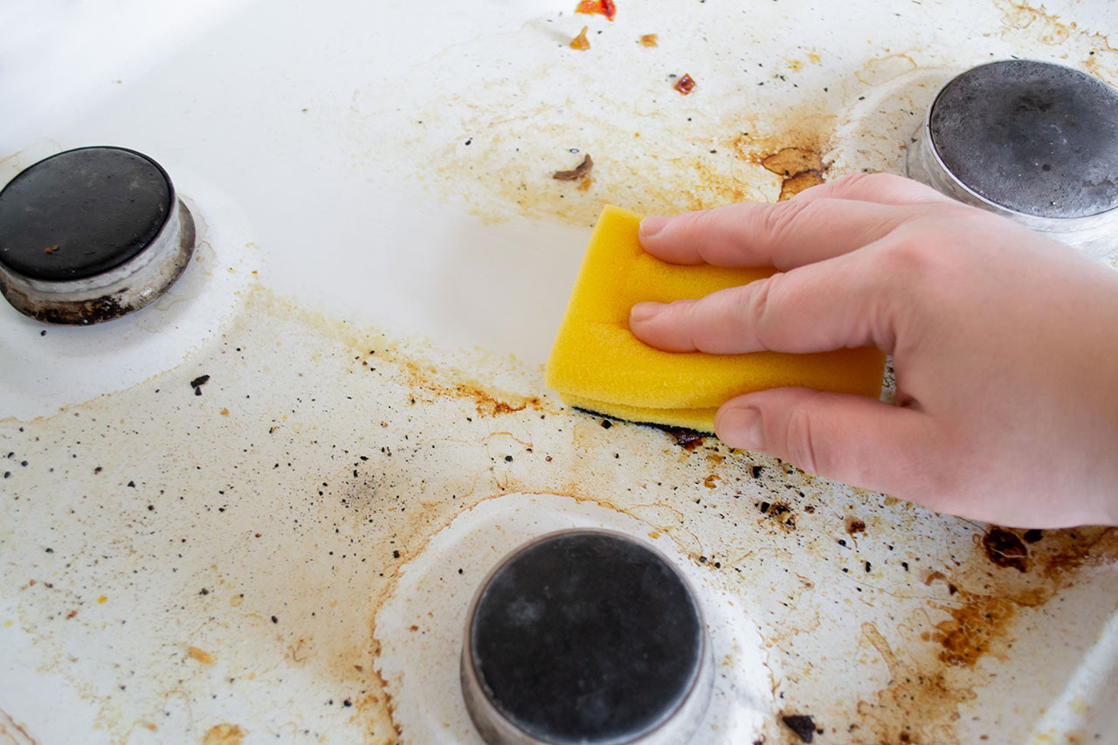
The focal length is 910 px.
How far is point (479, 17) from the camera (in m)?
0.344
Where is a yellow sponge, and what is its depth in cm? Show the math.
Location: (658, 374)
Endpoints: (563, 317), (875, 397)
Span in the image = √((875 − 563)² + (397 − 317)²) = 322 px
Real span ≈ 8.8 cm
Distance from the camera = focal length × real span ÷ span in the image = 910 × 8.8 ÷ 322 = 24.9 cm
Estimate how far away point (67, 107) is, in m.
0.305
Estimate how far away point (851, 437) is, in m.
0.217
